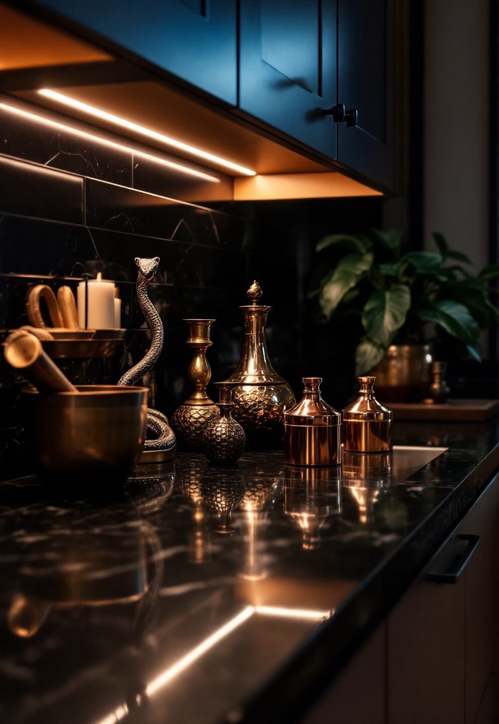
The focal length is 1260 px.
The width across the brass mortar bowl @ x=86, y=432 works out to 0.12 m.
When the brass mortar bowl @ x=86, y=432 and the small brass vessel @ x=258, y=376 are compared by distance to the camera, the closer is the brass mortar bowl.
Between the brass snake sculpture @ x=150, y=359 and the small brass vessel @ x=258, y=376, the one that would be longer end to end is the brass snake sculpture.
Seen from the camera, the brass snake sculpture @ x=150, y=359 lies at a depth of 1.58 m.
